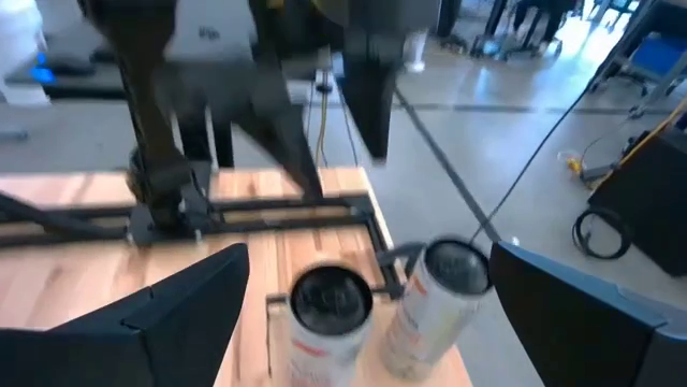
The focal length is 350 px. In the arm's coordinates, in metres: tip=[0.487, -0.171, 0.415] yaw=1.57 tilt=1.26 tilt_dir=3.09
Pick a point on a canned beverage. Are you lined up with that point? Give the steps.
Canned beverage: pixel (330, 299)
Spot straight below the gripper: below the picture
Gap right in the picture ≈ -0.003 m
Gap up in the picture ≈ 0.061 m
Picture right, in the arm's axes = (cos(yaw), sin(yaw)) = (cos(1.57), sin(1.57)) = (0.001, 1.000)
Picture up, in the arm's axes = (-sin(yaw), cos(yaw)) = (-1.000, 0.001)
Move = gap right × picture right + gap up × picture up = -0.003 × (0.001, 1.000) + 0.061 × (-1.000, 0.001) = (-0.061, -0.003) m
New position = tip + move = (0.487, -0.171) + (-0.061, -0.003) = (0.426, -0.174) m
Length of the move = √((-0.061)² + (-0.003)²) = 0.061 m
Lined up (within 0.02 m)? 0.061 ≥ 0.02, so no
